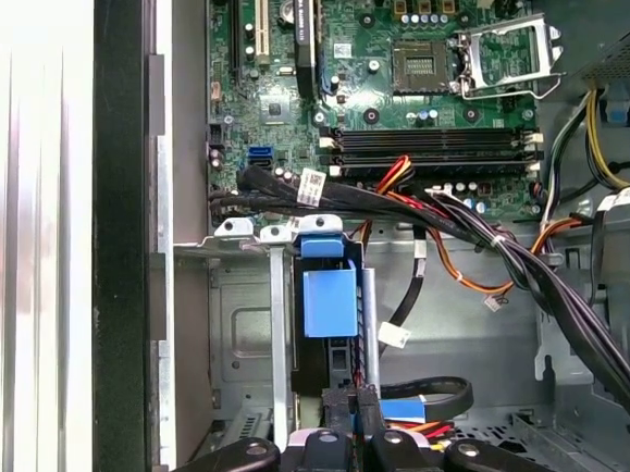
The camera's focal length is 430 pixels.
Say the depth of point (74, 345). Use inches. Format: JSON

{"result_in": 13}

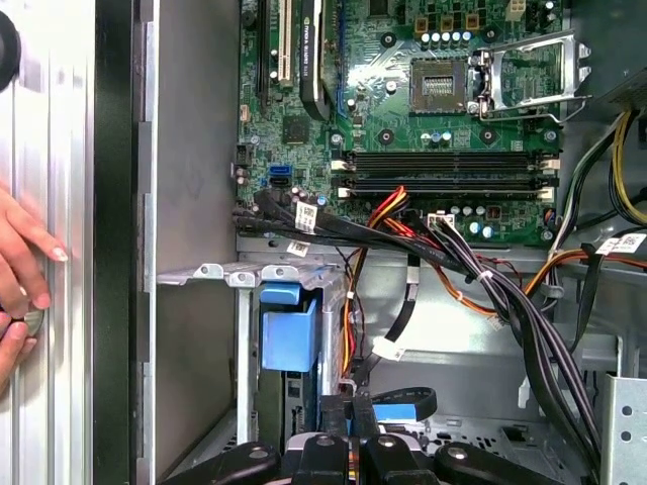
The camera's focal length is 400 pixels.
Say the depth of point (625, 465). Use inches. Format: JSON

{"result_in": 6}

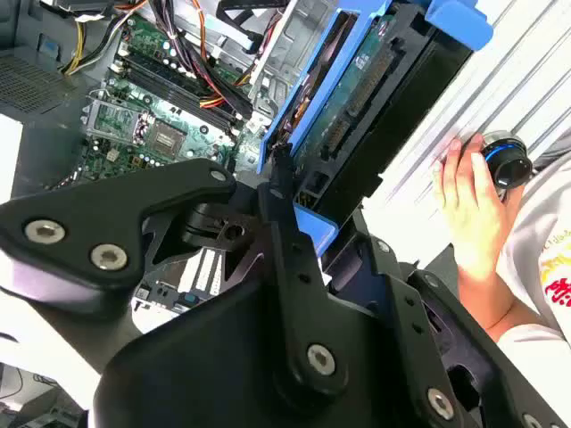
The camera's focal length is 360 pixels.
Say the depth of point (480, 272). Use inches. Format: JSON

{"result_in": 20}

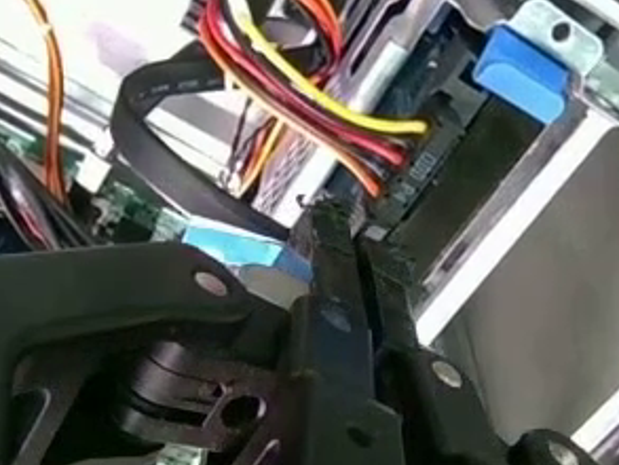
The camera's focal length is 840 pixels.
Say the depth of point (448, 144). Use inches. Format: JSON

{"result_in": 6}

